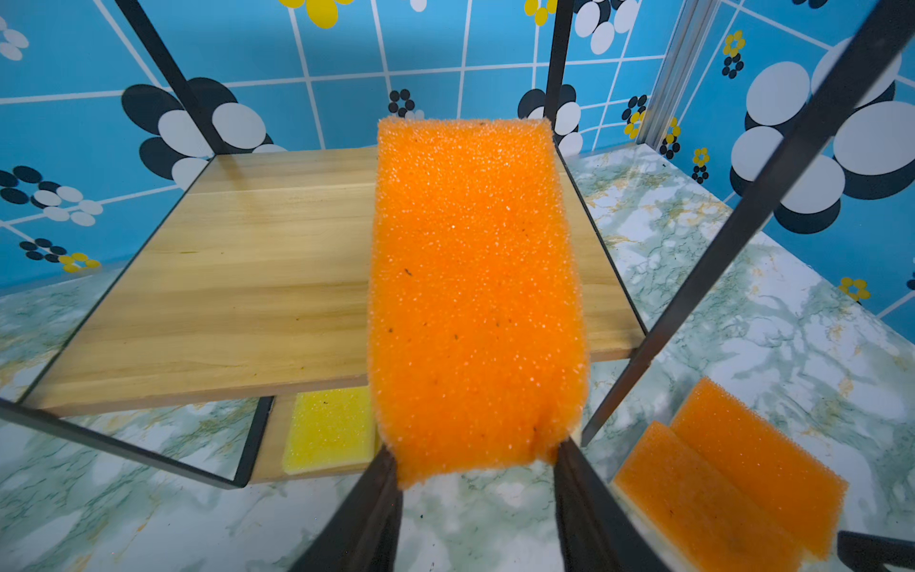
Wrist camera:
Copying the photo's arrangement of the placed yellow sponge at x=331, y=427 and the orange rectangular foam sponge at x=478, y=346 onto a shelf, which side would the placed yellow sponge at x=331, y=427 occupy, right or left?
left

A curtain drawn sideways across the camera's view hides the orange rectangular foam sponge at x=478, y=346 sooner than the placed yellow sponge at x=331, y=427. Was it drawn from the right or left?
right

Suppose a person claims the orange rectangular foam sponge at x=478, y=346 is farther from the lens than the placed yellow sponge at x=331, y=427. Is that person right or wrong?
wrong

